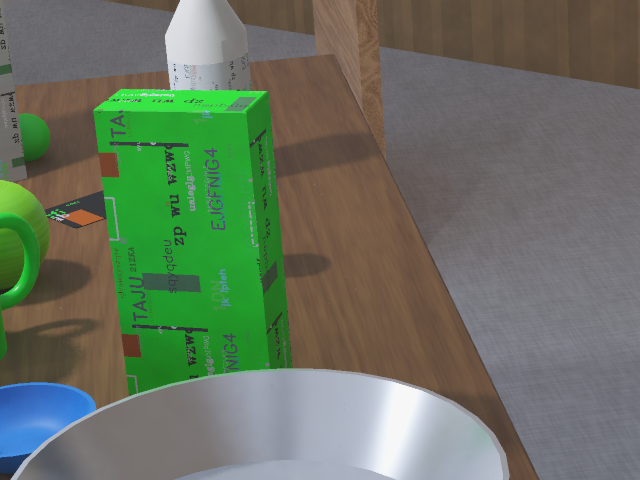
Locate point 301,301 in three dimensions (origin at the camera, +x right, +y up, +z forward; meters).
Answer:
(-0.012, -0.040, 1.120)

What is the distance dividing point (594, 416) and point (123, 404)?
1418mm

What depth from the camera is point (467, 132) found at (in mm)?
3380

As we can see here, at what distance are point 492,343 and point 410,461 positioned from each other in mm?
1596

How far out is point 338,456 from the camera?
905 millimetres

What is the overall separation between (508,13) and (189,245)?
286.8cm

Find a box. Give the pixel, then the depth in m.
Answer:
[193, 233], 0.955 m

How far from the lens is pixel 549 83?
3652 millimetres

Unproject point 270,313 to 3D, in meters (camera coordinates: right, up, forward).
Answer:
(-0.028, -0.042, 0.970)

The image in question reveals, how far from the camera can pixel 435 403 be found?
34.52 inches

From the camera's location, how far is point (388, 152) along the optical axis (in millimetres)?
3300

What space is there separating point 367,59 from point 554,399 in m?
0.602

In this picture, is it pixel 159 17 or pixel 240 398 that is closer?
pixel 240 398

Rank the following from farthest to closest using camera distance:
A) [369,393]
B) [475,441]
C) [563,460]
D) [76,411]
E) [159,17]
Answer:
1. [159,17]
2. [563,460]
3. [76,411]
4. [369,393]
5. [475,441]

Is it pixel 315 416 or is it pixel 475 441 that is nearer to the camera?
pixel 475 441

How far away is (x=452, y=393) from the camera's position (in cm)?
98.0

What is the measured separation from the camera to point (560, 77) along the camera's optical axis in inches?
145.21

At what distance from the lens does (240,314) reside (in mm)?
965
